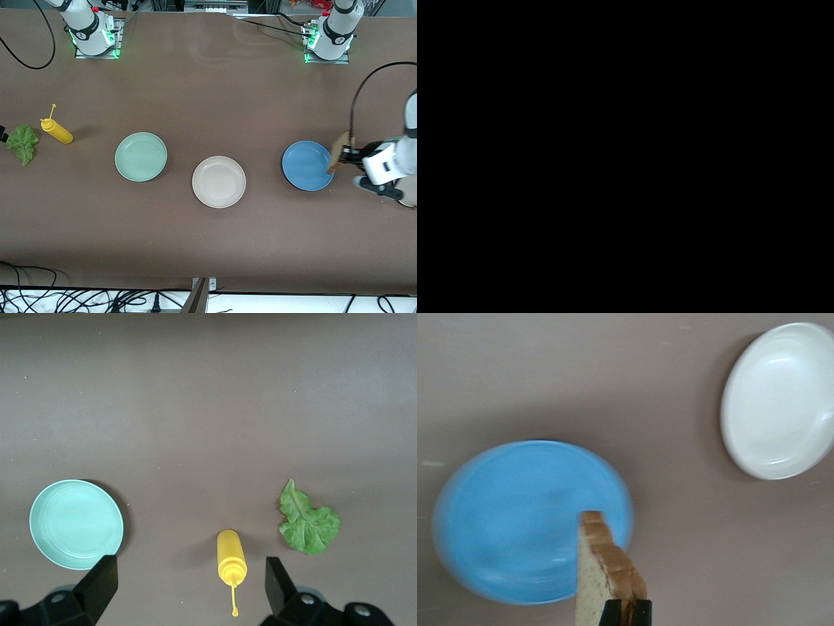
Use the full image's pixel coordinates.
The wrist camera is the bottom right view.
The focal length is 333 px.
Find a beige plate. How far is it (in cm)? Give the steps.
Position in the image: (786, 400)
Opposite edges: (749, 474), (823, 327)
Size in the image = sqrt((823 - 749)^2 + (474 - 327)^2) = 165 px
Physical size: about 21.0 cm
Distance from the camera = focal length * physical size / size in the image = 333 * 21.0 / 165 = 42.4 cm
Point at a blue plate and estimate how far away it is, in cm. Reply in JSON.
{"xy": [512, 519], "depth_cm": 37.9}
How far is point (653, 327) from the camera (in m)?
0.370
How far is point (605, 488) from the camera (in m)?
0.398
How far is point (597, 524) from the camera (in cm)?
22.3
